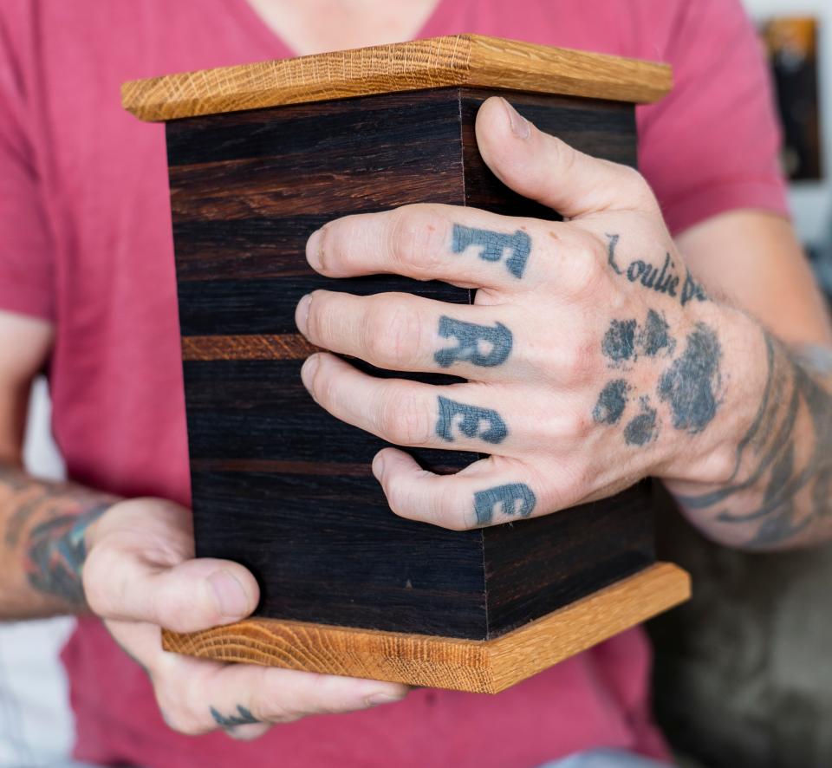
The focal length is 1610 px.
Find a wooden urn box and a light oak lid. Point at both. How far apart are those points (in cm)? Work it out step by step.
Wooden urn box: pixel (320, 461), depth ≈ 63.3 cm
Light oak lid: pixel (399, 78), depth ≈ 57.9 cm
Difference across the image ≈ 14.4 cm
Depth difference = 63.3 - 57.9 = 5.4 cm
Straight-line distance = sqrt(difference across the image^2 + depth difference^2) = sqrt(14.4^2 + 5.4^2) = 15.4 cm
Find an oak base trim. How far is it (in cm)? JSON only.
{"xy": [435, 649], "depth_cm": 60.3}
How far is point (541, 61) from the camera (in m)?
0.596
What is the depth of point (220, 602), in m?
0.635
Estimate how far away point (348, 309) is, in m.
0.582
